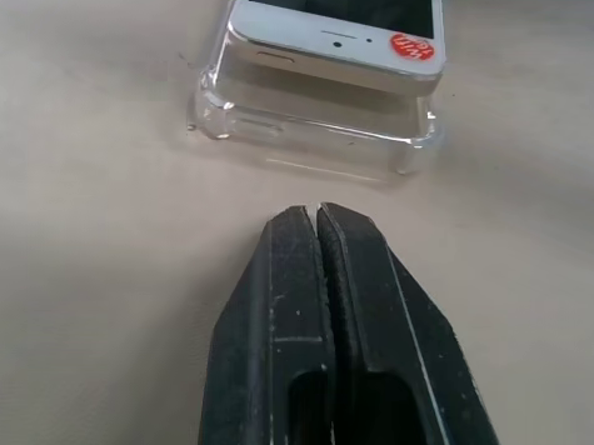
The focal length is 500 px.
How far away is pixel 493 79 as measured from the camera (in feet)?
0.47

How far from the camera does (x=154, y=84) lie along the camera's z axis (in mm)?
119

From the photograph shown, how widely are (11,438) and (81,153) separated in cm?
5.7

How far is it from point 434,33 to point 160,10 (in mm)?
74

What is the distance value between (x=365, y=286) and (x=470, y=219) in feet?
0.19

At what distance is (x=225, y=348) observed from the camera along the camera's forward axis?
6.3cm

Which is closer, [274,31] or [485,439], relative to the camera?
[485,439]

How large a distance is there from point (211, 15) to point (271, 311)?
4.07 inches

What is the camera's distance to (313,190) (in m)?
0.11

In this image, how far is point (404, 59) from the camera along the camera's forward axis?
11.2 cm

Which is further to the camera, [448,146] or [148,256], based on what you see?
[448,146]

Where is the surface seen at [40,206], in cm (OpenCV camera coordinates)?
(-5.2, -0.3, 9.6)

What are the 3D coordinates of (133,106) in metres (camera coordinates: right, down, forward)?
(-0.039, -0.028, 0.114)

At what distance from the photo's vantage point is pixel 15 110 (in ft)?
0.35

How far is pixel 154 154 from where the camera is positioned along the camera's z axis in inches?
4.28

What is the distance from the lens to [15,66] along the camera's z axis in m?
0.11

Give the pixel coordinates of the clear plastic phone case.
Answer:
[305,133]

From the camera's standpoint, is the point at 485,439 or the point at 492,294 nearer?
the point at 485,439
